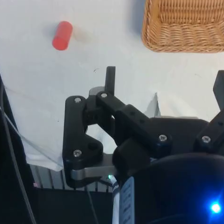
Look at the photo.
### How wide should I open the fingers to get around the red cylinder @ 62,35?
approx. 3.0 cm

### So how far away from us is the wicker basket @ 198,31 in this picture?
approx. 54.6 cm

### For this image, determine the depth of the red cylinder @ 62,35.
approx. 53.7 cm

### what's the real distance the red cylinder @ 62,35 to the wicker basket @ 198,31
approx. 25.5 cm

